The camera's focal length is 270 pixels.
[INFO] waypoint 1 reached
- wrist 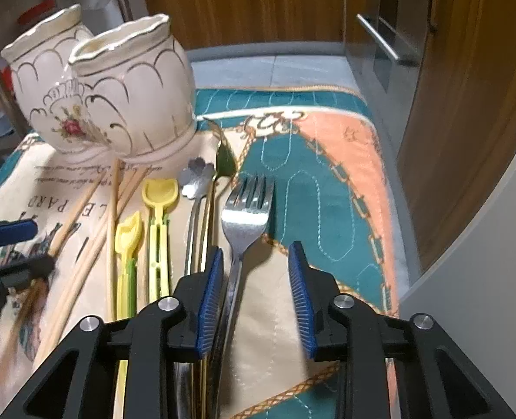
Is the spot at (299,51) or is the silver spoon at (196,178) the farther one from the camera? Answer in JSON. {"result": "spot at (299,51)"}
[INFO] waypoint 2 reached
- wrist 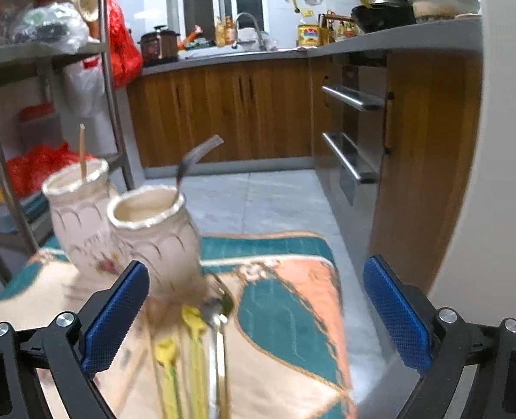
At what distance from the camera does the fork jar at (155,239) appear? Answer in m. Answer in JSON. {"result_m": 0.225}
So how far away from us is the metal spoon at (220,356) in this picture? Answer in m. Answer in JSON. {"result_m": 0.204}
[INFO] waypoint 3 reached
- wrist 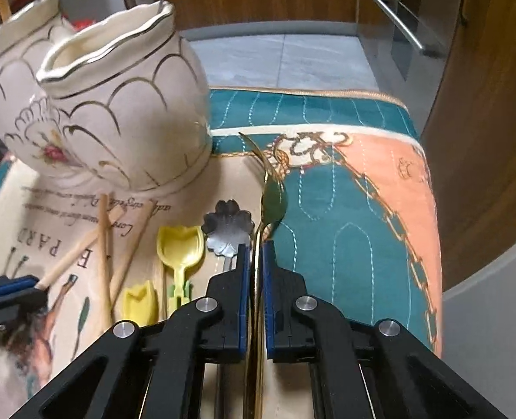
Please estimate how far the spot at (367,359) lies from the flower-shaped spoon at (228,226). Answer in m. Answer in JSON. {"result_m": 0.091}
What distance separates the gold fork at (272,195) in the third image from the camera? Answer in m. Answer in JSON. {"result_m": 0.145}
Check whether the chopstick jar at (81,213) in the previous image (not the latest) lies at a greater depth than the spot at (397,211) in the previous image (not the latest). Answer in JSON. {"result": false}
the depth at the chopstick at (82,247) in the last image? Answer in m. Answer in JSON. {"result_m": 0.144}
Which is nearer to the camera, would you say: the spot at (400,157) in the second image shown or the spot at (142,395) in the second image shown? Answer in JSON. {"result": "spot at (142,395) in the second image shown"}
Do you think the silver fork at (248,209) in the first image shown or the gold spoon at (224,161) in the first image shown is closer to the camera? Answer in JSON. {"result": "silver fork"}
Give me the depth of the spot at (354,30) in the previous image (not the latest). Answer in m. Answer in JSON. {"result_m": 1.435}
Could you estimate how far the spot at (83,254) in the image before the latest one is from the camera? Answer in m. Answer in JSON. {"result_m": 0.231}
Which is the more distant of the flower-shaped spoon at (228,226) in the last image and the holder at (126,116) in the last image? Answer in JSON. {"result": "flower-shaped spoon"}
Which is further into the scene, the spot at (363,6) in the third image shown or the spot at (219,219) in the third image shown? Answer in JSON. {"result": "spot at (363,6) in the third image shown"}
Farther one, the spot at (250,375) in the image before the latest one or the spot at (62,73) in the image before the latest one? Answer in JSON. {"result": "spot at (62,73) in the image before the latest one"}
